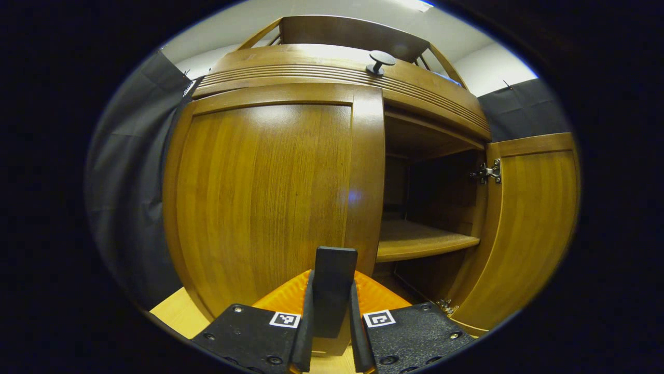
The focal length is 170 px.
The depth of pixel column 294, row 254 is 15.6 centimeters.
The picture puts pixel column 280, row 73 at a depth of 17.0 centimeters.
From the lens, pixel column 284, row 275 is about 15.3 centimeters away.
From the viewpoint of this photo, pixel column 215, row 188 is 15.7 centimeters away.
